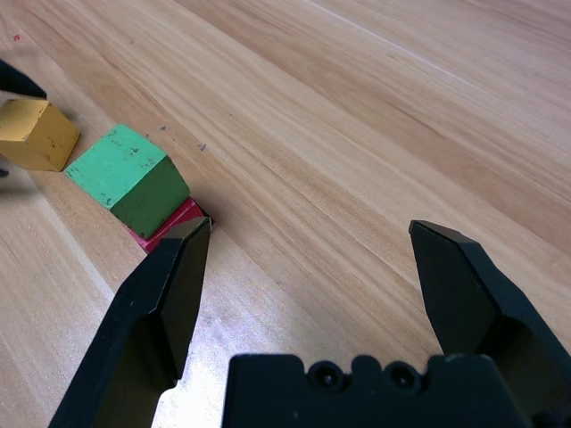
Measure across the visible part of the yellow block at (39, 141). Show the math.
Physical span ≈ 5.3 cm
Endpoints: (39, 100), (39, 169)
Span in the image = 169 - 100 = 69 px
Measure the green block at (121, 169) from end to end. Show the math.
Physical span ≈ 5.3 cm
Endpoints: (93, 145), (171, 212)
Span in the image = √((171 - 93)² + (212 - 145)²) = 103 px
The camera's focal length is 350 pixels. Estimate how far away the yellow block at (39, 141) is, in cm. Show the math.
Distance = focal length × physical span / span in the image = 350 × 5.3 / 69 = 26.9 cm
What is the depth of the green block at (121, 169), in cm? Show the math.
Distance = focal length × physical span / span in the image = 350 × 5.3 / 103 = 18.0 cm
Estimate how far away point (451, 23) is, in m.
0.314
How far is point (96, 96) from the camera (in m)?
0.315
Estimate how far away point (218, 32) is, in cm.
34.2
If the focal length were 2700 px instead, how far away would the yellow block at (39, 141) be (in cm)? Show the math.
Distance = focal length × physical span / span in the image = 2700 × 5.3 / 69 = 207.4 cm
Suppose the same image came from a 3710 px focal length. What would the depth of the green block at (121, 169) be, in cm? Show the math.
Distance = focal length × physical span / span in the image = 3710 × 5.3 / 103 = 190.9 cm
